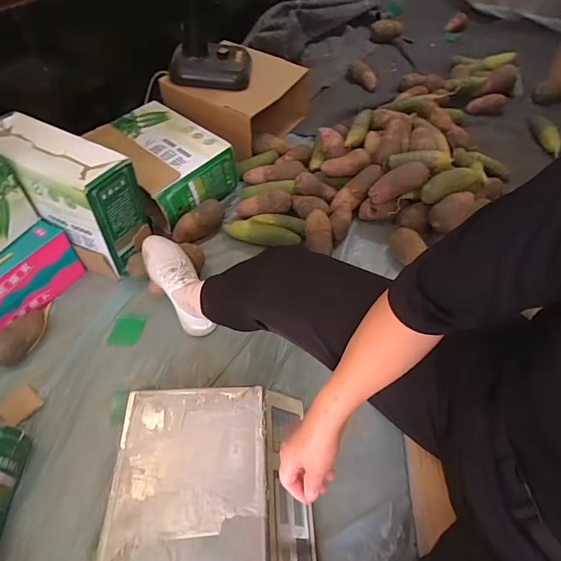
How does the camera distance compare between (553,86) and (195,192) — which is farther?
(553,86)

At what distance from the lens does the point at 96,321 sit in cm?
86.9

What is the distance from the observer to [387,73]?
1.649 meters

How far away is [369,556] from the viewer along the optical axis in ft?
2.073

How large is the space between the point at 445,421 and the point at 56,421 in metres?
0.686

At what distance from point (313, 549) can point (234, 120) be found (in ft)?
3.547

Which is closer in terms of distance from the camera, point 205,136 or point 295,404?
point 295,404

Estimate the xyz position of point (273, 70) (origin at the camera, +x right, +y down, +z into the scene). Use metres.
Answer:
(-0.025, -0.695, 1.312)

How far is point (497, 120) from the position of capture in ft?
4.732

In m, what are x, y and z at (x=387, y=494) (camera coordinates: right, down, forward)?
(0.183, 0.366, 0.680)

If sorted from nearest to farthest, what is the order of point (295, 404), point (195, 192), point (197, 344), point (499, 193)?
point (295, 404) < point (197, 344) < point (195, 192) < point (499, 193)

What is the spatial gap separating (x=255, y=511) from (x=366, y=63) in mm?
1693

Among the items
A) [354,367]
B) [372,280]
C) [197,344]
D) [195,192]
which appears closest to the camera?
[354,367]

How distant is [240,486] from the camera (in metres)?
0.591

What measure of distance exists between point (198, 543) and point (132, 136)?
1003 mm

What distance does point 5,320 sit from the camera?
2.787ft

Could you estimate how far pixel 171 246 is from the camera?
0.872 metres

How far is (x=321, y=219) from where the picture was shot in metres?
1.011

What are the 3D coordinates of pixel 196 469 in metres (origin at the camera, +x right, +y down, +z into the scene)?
(-0.129, 0.291, 0.610)

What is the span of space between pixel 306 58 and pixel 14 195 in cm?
136.6

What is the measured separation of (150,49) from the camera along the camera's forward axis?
1338 millimetres

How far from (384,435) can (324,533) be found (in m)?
0.192

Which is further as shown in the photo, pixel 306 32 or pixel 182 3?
pixel 306 32
